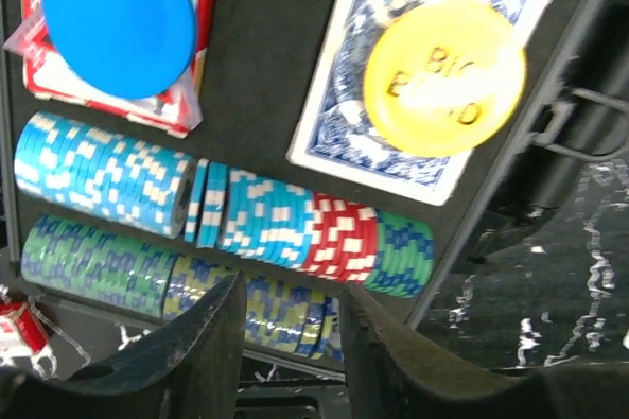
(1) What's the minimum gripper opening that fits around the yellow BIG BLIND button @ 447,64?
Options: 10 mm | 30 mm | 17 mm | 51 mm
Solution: 51 mm
